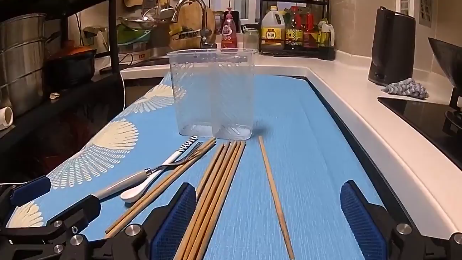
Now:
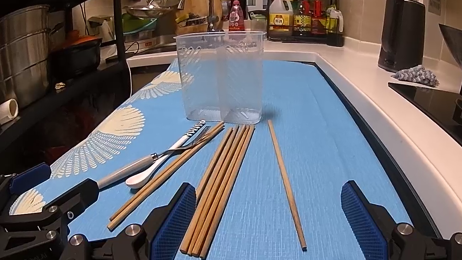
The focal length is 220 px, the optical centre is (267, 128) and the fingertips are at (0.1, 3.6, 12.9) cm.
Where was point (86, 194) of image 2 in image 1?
[88, 209]
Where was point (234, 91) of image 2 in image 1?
[225, 107]
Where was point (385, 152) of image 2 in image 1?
[374, 167]
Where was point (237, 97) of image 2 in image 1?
[228, 112]
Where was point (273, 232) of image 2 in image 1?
[264, 246]
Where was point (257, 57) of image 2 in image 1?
[249, 72]
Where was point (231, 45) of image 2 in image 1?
[223, 60]
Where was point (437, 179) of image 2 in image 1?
[423, 193]
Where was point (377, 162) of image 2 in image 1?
[366, 176]
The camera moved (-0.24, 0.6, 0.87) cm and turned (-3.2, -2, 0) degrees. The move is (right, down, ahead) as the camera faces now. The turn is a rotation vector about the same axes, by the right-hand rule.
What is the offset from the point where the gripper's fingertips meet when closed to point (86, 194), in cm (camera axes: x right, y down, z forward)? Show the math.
Match in image 1: (88, 209)
Lens distortion: too large to triangulate
Depth ≈ 11.2 cm
Right of the camera ≈ -12.9 cm
Down from the camera ≈ 4.6 cm
Offset = (right, down, depth) − fingertips = (-12.9, 4.6, 11.2) − (0.1, 3.6, 12.9) = (-13.0, 1.0, -1.7) cm
If I closed now, would that point be between the fingertips? no
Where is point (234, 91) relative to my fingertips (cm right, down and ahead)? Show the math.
Match in image 1: (225, 107)
Lens distortion: small
Corrected for the turn = (225, 107) rotated by (3.2, 2, 0) degrees = (233, 95)
Parallax in y = 95 − 91 = 4 px, too small to triangulate
Depth ≈ 36.0 cm
Right of the camera ≈ -5.4 cm
Down from the camera ≈ -6.3 cm
Offset = (right, down, depth) − fingertips = (-5.4, -6.3, 36.0) − (0.1, 3.6, 12.9) = (-5.5, -9.9, 23.1) cm
If I closed now, would that point be between the fingertips? no
